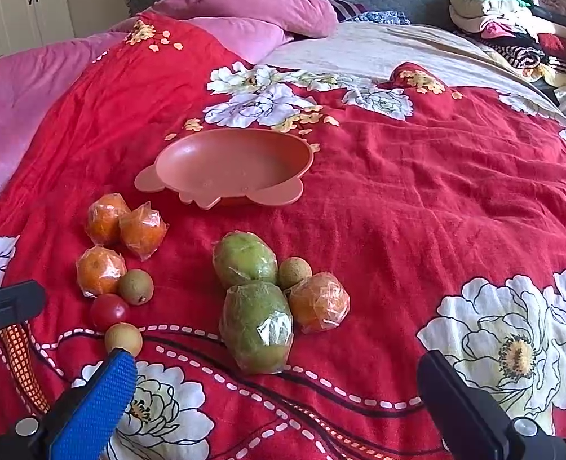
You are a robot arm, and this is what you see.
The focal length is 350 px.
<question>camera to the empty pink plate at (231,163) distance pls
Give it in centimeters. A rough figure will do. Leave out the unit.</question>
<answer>36</answer>
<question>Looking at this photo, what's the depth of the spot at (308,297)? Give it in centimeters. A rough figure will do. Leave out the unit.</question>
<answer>20</answer>
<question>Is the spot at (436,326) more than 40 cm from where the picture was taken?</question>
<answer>no</answer>
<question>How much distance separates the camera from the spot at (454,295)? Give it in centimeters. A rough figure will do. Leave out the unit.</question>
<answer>20</answer>
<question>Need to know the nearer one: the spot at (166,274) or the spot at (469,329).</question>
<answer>spot at (469,329)</answer>
